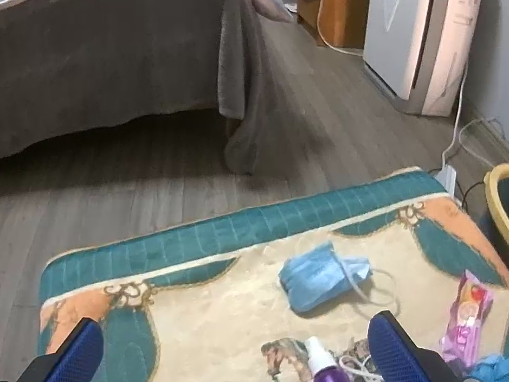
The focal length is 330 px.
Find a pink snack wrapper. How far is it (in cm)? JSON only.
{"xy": [467, 318], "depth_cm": 25.5}
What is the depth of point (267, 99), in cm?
82.5
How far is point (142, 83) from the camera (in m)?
0.649
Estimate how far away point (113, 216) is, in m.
0.707
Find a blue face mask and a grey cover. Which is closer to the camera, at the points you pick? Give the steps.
Blue face mask: at (317, 280), depth: about 29.3 cm
Grey cover: at (46, 47), depth: about 57.0 cm
Compare the depths: 29.3 < 57.0
Closer: blue face mask
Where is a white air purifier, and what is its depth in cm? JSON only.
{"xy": [421, 24], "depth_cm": 75.5}
